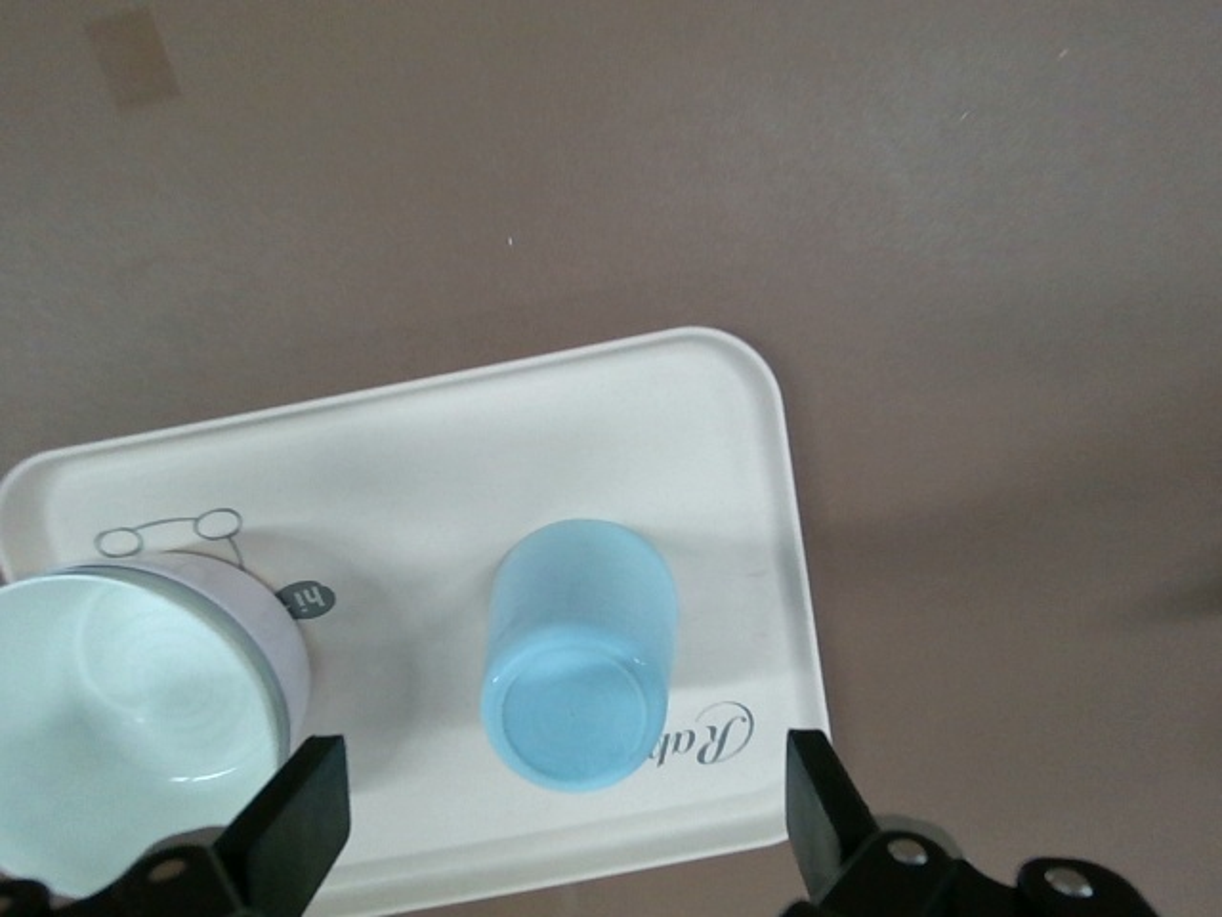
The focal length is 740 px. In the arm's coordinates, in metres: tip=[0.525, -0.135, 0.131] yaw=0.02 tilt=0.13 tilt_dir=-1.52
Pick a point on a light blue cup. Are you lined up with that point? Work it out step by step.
Light blue cup: pixel (577, 669)
Spot straight below the gripper: (578, 660)
Offset right in the picture ≈ 0.000 m
Offset up in the picture ≈ -0.003 m
Picture right, in the arm's axes = (cos(yaw), sin(yaw)) = (cos(0.02), sin(0.02)) = (1.000, 0.020)
Picture up, in the arm's axes = (-sin(yaw), cos(yaw)) = (-0.020, 1.000)
Move = offset right × picture right + offset up × picture up = 0.000 × (1.000, 0.020) + (-0.003) × (-0.020, 1.000) = (0.000, -0.003) m
New position = tip + move = (0.525, -0.135) + (0.000, -0.003) = (0.525, -0.138) m
Distance to move = √(0.000² + (-0.003)²) = 0.003 m
Lined up (within 0.02 m)? 0.003 < 0.02, so yes
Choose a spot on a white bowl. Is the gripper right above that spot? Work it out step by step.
White bowl: pixel (125, 669)
Spot straight below the gripper: (578, 660)
Offset right in the picture ≈ -0.182 m
Offset up in the picture ≈ -0.039 m
Picture right, in the arm's axes = (cos(yaw), sin(yaw)) = (cos(0.02), sin(0.02)) = (1.000, 0.020)
Picture up, in the arm's axes = (-sin(yaw), cos(yaw)) = (-0.020, 1.000)
Move = offset right × picture right + offset up × picture up = -0.182 × (1.000, 0.020) + (-0.039) × (-0.020, 1.000) = (-0.181, -0.043) m
New position = tip + move = (0.525, -0.135) + (-0.181, -0.043) = (0.344, -0.178) m
Distance to move = √((-0.181)² + (-0.043)²) = 0.186 m
Lined up (within 0.02 m)? 0.186 ≥ 0.02, so no
